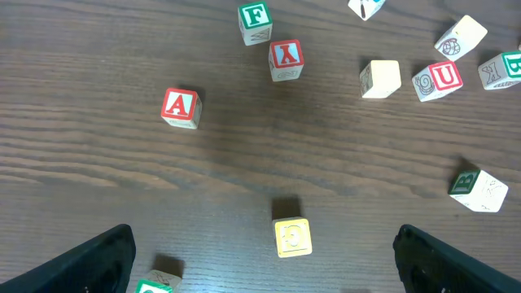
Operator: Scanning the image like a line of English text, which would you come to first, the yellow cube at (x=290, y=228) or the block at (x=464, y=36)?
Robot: the yellow cube
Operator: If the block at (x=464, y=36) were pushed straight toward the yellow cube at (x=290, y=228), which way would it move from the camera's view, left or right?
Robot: left
